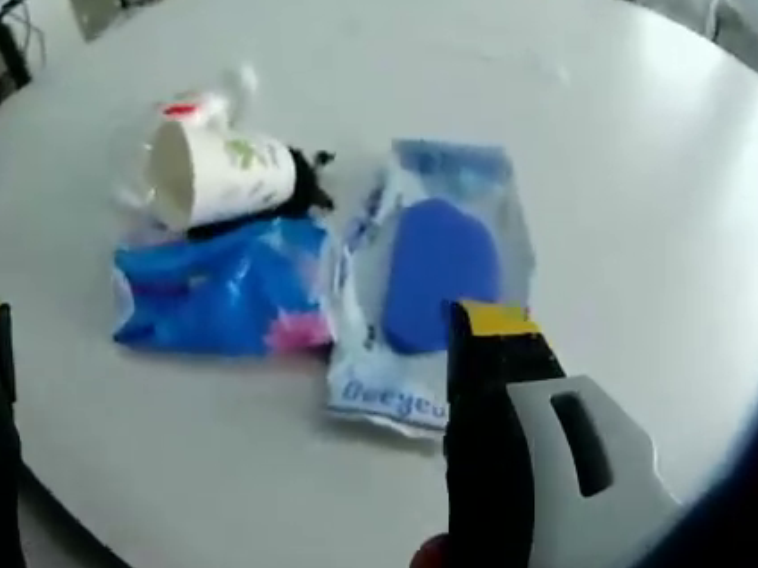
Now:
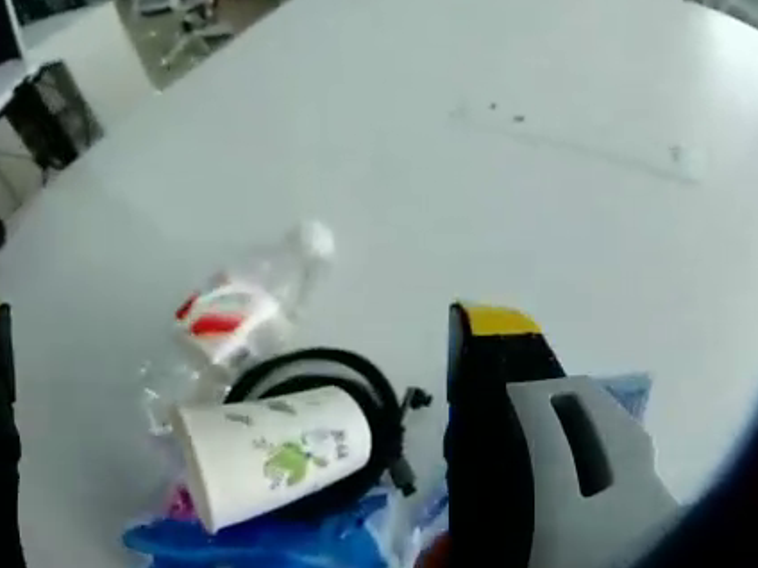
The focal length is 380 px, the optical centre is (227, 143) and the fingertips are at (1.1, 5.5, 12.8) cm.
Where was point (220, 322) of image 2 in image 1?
[184, 107]
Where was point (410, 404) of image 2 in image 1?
[319, 162]
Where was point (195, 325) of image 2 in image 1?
[167, 110]
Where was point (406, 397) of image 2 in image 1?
[316, 158]
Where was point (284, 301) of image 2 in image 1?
[226, 109]
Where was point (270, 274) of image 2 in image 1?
[215, 91]
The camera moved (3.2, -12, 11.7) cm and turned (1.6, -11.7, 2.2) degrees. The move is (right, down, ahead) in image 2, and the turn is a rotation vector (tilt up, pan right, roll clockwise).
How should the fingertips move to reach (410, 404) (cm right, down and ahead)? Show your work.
Match in image 1: (319, 162)
Lens distortion: too large to triangulate
Estimated depth ≈ 15.0 cm
Right of the camera ≈ 9.8 cm
Down from the camera ≈ 14.0 cm
From the fingertips = (right, down, depth) - fingertips = (9.8, 14.0, 15.0) - (1.1, 5.5, 12.8) = (8.7, 8.5, 2.2) cm
Would closing now pinch that exact spot? no
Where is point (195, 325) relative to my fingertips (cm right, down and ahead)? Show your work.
Match in image 1: (167, 110)
Lens distortion: too large to triangulate
Estimated depth ≈ 19.8 cm
Right of the camera ≈ -1.8 cm
Down from the camera ≈ 10.4 cm
From the fingertips = (right, down, depth) - fingertips = (-1.8, 10.4, 19.8) - (1.1, 5.5, 12.8) = (-2.9, 4.9, 7.0) cm
Would closing now pinch that exact spot? no
